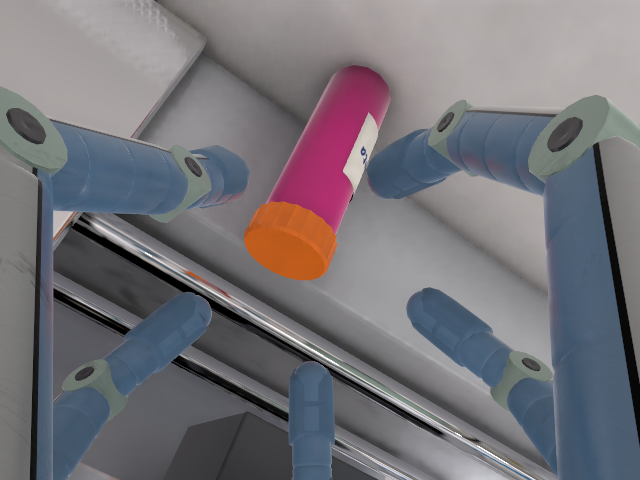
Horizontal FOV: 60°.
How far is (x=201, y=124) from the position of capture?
0.258 metres

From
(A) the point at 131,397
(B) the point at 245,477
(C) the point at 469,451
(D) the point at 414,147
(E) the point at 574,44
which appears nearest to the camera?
(D) the point at 414,147

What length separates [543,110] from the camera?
0.297 feet

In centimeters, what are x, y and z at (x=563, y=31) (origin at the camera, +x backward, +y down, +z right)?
(-20.4, -7.7, 9.0)

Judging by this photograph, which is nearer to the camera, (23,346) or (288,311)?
(23,346)

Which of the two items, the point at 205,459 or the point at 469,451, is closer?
the point at 205,459

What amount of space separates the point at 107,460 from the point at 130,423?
0.027 meters

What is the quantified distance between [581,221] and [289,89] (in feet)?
0.743

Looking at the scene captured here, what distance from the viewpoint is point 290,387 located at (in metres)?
0.183

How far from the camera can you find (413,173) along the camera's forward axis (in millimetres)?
138

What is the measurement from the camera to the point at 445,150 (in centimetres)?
12.3

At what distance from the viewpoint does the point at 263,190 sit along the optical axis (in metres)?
0.261

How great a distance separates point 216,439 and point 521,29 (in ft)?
0.778

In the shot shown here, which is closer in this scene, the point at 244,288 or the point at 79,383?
the point at 79,383

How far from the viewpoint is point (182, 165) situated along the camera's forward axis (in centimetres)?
11.6

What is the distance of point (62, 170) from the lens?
0.080 metres

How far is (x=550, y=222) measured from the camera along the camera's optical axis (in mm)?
70

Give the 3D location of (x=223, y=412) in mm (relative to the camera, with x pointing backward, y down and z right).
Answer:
(-427, 133, -74)

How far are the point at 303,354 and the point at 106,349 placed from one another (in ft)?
0.625

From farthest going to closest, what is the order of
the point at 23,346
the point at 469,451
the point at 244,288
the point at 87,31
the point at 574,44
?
the point at 469,451 → the point at 244,288 → the point at 87,31 → the point at 574,44 → the point at 23,346

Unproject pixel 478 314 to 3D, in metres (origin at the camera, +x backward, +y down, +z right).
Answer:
(-0.301, 0.040, 0.086)

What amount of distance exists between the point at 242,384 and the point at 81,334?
123mm
